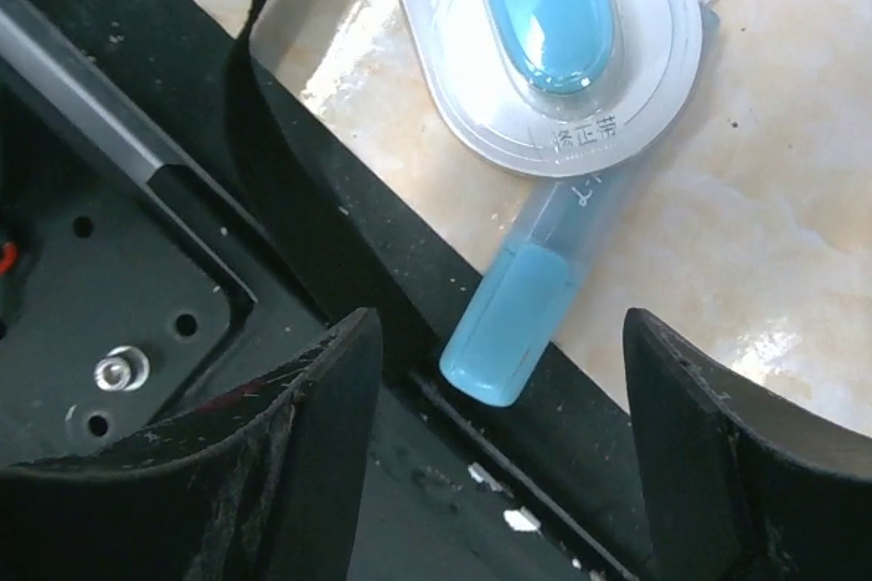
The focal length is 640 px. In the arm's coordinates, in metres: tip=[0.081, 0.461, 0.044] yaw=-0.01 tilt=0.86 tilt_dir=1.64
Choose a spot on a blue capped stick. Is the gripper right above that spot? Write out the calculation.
Blue capped stick: at (521, 317)
Where the gripper would land: (509, 311)
Offset right in the picture ≈ 0.003 m
Offset up in the picture ≈ -0.002 m
Picture right, in the arm's axes = (cos(yaw), sin(yaw)) = (cos(-0.01), sin(-0.01)) = (1.000, -0.010)
Picture up, in the arm's axes = (-sin(yaw), cos(yaw)) = (0.010, 1.000)
Move = offset right × picture right + offset up × picture up = 0.003 × (1.000, -0.010) + (-0.002) × (0.010, 1.000) = (0.003, -0.002) m
Goal = tip + move = (0.081, 0.461) + (0.003, -0.002) = (0.084, 0.459) m
Distance to move = √(0.003² + (-0.002)²) = 0.004 m
Lined up (within 0.02 m)? 0.004 < 0.02, so yes
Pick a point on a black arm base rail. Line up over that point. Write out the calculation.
Black arm base rail: at (88, 258)
Where the gripper would land: (509, 311)
Offset right in the picture ≈ -0.120 m
Offset up in the picture ≈ 0.011 m
Picture right, in the arm's axes = (cos(yaw), sin(yaw)) = (cos(-0.01), sin(-0.01)) = (1.000, -0.010)
Picture up, in the arm's axes = (-sin(yaw), cos(yaw)) = (0.010, 1.000)
Move = offset right × picture right + offset up × picture up = -0.120 × (1.000, -0.010) + 0.011 × (0.010, 1.000) = (-0.120, 0.012) m
Goal = tip + move = (0.081, 0.461) + (-0.120, 0.012) = (-0.039, 0.473) m
Distance to move = √((-0.120)² + 0.012²) = 0.121 m
Already lined up (within 0.02 m)? 0.121 ≥ 0.02, so no
